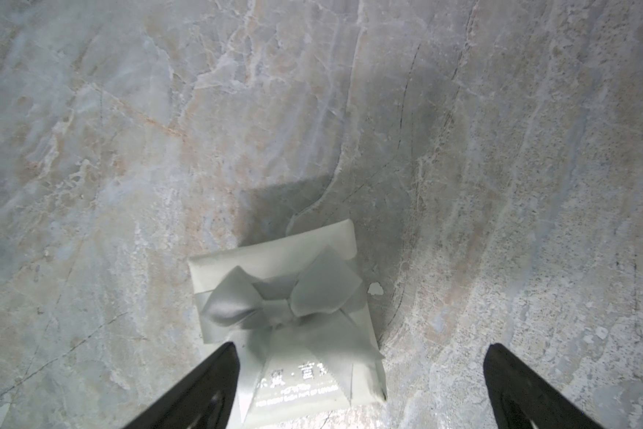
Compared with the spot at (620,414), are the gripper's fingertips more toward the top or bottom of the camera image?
top

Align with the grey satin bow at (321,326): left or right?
left

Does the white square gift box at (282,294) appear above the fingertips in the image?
yes

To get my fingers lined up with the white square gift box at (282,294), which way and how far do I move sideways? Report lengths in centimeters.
3.4 centimeters left

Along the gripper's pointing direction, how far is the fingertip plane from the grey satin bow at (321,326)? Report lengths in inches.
0.4 inches

